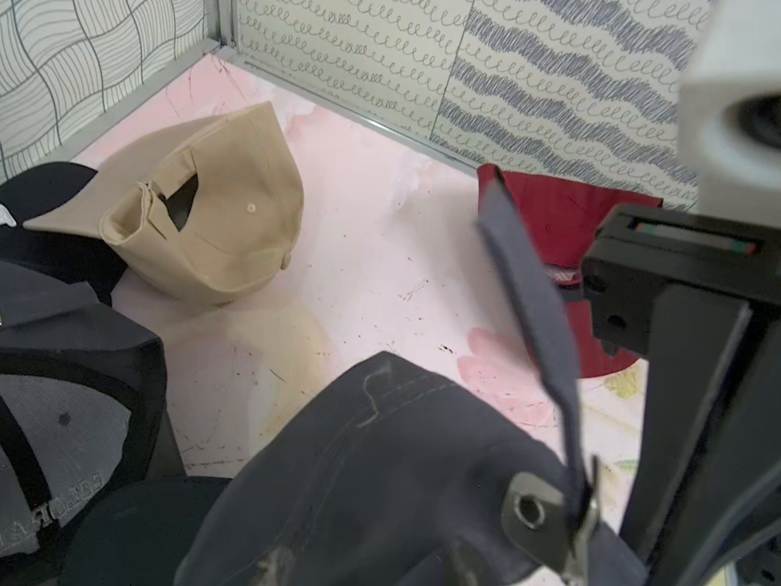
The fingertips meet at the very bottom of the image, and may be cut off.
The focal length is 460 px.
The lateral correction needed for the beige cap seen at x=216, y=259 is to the left.
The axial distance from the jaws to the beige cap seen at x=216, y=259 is 34.3 cm.
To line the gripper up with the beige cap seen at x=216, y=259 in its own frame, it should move 14.3 cm left and 7.0 cm down.
